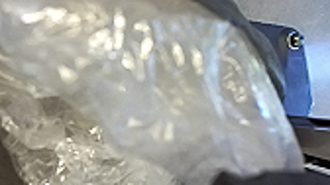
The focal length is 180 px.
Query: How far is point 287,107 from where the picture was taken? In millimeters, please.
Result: 539 mm.
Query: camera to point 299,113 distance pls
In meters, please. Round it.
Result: 0.54 m or so.
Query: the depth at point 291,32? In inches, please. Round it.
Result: Looks like 22 in.
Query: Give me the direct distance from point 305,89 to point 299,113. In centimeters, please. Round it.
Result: ~8 cm
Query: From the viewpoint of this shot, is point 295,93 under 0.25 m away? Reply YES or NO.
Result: NO.
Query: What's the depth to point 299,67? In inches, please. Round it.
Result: That's 23 in.
